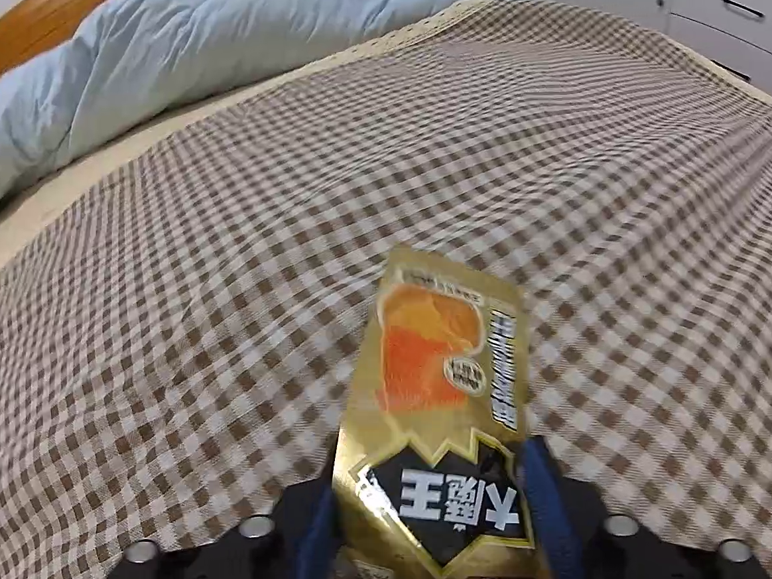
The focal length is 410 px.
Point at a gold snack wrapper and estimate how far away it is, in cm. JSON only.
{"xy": [443, 432], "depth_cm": 10.1}
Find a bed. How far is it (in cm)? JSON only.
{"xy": [675, 273], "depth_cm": 14.8}
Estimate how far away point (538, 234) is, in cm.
16.5
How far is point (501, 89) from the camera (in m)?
0.285
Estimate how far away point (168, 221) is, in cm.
20.2
